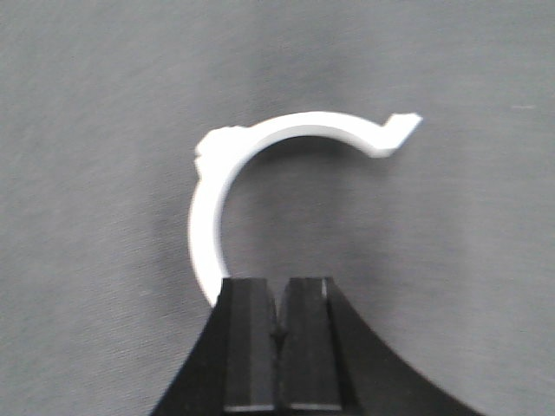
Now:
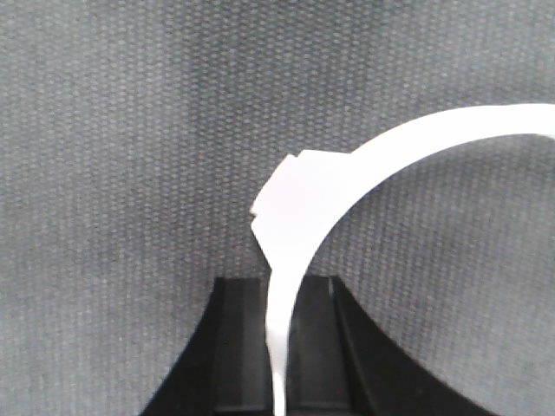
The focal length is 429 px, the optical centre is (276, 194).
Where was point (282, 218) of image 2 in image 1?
[218, 156]
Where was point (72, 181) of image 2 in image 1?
[114, 156]
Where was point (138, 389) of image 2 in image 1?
[140, 277]
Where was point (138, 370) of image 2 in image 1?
[141, 264]
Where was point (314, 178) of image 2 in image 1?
[232, 134]
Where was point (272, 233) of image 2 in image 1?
[214, 164]
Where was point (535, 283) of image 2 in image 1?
[356, 194]
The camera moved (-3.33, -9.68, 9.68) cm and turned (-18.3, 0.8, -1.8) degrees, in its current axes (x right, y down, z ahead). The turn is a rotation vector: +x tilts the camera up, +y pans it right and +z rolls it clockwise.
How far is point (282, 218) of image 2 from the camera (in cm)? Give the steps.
Match in image 1: (218, 156)
Lens distortion: small
Corrected for the turn = (218, 156) rotated by (18.3, -0.8, 1.8) degrees = (210, 6)
Shift in y = 6 - 218 = -212 px
Pixels from centre = 6 - 194 = -188 px
Depth = (focal length * move down - pixels from centre * move ahead) / shift = (429 * (-9.68) - (-188) * 9.68) / (-212) = (-4152.72 - (-1819.84)) / (-212) = -2332.88 / (-212) = 11.0 cm
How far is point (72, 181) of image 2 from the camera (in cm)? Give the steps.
Match in image 1: (114, 156)
Lens distortion: small
Corrected for the turn = (114, 156) rotated by (18.3, -0.8, 1.8) degrees = (96, 2)
Shift in y = 2 - 181 = -179 px
Pixels from centre = 2 - 194 = -192 px
Depth = (focal length * move down - pixels from centre * move ahead) / shift = (429 * (-9.68) - (-192) * 9.68) / (-179) = (-4152.72 - (-1858.56)) / (-179) = -2294.16 / (-179) = 12.8 cm
